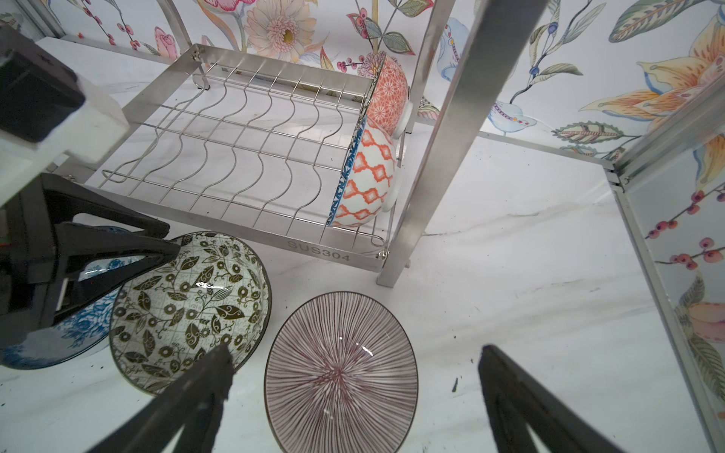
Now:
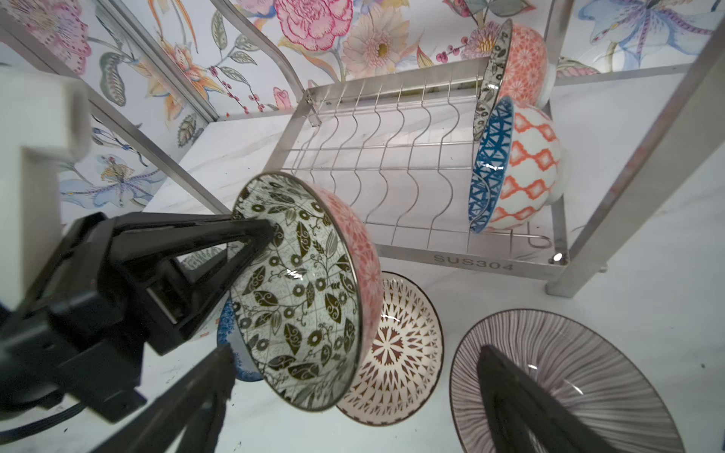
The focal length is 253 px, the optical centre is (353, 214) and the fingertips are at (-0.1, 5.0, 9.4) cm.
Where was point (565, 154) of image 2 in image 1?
[397, 173]
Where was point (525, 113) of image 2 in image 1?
[373, 132]
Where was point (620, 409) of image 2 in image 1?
[394, 367]
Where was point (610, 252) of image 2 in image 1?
[410, 251]
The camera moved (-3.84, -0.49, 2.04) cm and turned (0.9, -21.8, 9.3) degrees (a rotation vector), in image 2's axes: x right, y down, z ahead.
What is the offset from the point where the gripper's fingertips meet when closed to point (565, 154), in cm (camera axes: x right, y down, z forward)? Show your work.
Match in image 1: (397, 173)
Lens distortion: small
With the camera's turn undone = (397, 173) rotated by (-0.9, 21.8, -9.3) degrees = (500, 155)
Parallax in x = 500 - 565 = -65 px
Pixels from centre = 500 - 353 = 147 px
Depth = (focal length * move right - pixels from centre * move ahead) / parallax = (253 * (-3.84) - 147 * 2.04) / (-65) = (-971.52 - 299.88) / (-65) = -1271.4 / (-65) = 19.6 cm
Right of the camera ≈ 16.5 cm
Down from the camera ≈ -4.3 cm
From the fingertips = (right, down, depth) - fingertips = (16.5, -4.3, 19.6) - (-0.1, 5.0, 9.4) = (16.6, -9.3, 10.2) cm
Between the fingers? no
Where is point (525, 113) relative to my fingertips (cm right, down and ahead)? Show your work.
Match in image 1: (373, 132)
Lens distortion: small
With the camera's turn undone = (373, 132) rotated by (-0.9, 21.8, -9.3) degrees = (462, 118)
Parallax in x = 462 - 525 = -63 px
Pixels from centre = 462 - 353 = 109 px
Depth = (focal length * move right - pixels from centre * move ahead) / parallax = (253 * (-3.84) - 109 * 2.04) / (-63) = (-971.52 - 222.36) / (-63) = -1193.88 / (-63) = 19.0 cm
Right of the camera ≈ 13.0 cm
Down from the camera ≈ -7.1 cm
From the fingertips = (right, down, depth) - fingertips = (13.0, -7.1, 19.0) - (-0.1, 5.0, 9.4) = (13.1, -12.1, 9.6) cm
Between the fingers? no
